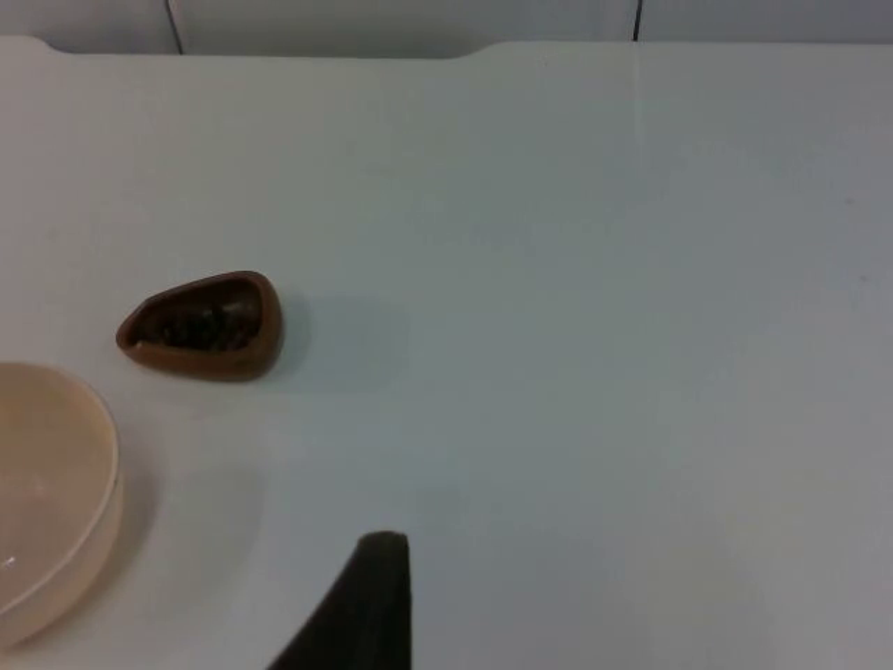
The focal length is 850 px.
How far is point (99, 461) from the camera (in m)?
0.440
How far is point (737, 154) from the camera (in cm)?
61.6
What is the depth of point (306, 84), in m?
0.699
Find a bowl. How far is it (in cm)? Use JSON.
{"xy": [49, 489], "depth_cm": 45.3}
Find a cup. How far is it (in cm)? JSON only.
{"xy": [211, 362], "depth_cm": 48.6}
